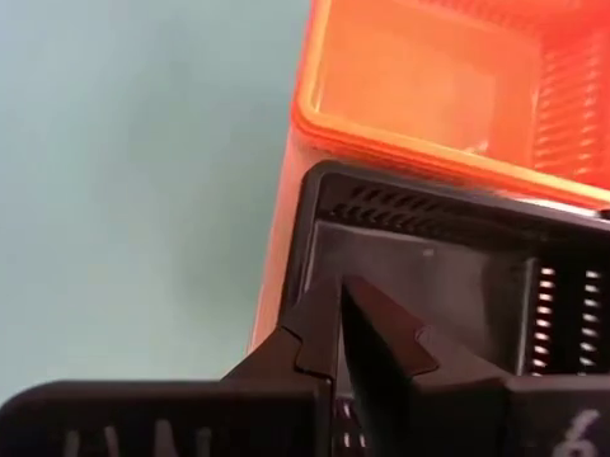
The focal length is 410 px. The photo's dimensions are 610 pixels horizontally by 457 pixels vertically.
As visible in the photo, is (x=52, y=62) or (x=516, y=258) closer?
(x=516, y=258)

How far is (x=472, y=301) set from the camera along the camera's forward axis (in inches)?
9.22

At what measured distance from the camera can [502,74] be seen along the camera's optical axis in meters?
0.250

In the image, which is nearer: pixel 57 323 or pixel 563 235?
pixel 563 235

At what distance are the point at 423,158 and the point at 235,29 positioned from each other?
10.82 inches

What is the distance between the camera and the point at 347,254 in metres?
0.219

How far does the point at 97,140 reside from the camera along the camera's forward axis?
0.336m

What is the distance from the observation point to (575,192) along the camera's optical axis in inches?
6.56

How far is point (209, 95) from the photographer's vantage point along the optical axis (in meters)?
0.356

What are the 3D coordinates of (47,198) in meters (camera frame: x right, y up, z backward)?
(-0.203, 0.024, -0.325)

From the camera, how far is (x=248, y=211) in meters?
0.356

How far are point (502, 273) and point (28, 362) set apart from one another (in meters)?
0.343

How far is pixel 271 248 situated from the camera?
20.8 centimetres

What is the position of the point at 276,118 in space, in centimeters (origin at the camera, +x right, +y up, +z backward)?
(-2.5, 9.8, -36.7)

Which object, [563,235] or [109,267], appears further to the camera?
[109,267]

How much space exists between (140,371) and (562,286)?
303mm

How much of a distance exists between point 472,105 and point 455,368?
22.2 cm

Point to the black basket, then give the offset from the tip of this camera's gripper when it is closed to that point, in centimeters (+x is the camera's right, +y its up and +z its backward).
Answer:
(477, 279), offset (8.8, -1.2, -12.7)
